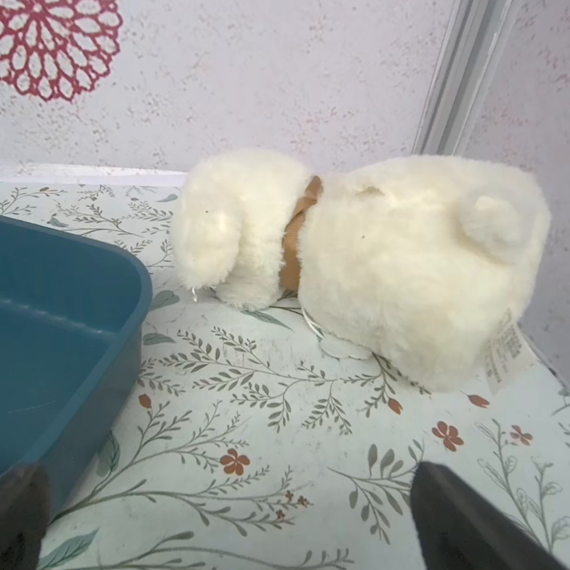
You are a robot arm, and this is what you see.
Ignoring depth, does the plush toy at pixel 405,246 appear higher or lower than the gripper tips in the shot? higher
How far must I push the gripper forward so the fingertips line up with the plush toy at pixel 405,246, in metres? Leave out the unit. 0.117
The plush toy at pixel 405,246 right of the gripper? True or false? true
